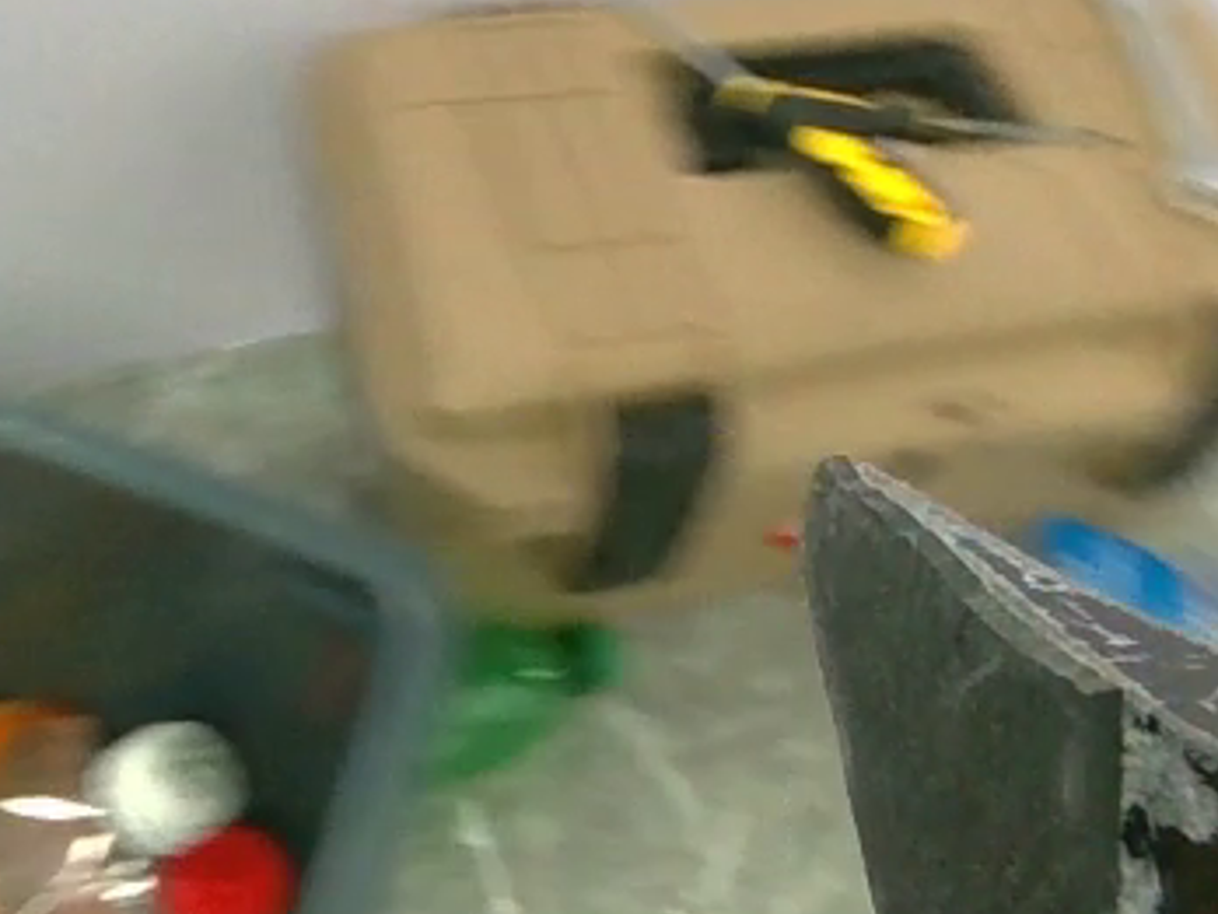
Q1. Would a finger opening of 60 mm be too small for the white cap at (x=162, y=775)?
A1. no

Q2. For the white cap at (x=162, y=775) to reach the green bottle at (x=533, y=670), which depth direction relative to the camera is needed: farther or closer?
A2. farther

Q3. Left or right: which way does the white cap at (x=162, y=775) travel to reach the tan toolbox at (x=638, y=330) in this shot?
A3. right

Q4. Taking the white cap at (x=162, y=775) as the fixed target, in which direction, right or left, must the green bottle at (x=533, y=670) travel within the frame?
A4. left

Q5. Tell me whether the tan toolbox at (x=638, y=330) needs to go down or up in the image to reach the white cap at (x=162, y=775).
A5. down

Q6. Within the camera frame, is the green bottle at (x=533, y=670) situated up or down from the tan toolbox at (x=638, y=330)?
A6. down

